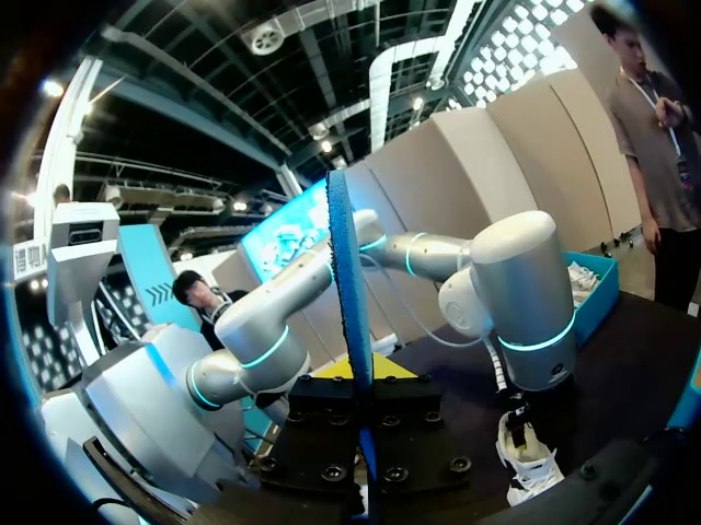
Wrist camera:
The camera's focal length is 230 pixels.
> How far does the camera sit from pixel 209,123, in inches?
119.1 inches
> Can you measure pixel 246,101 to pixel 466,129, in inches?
171.4 inches
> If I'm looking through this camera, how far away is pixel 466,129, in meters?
1.529 meters
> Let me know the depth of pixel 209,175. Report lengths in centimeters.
428.4 centimeters
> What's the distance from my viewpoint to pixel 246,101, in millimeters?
3303 millimeters
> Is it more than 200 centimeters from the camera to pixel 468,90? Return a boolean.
True
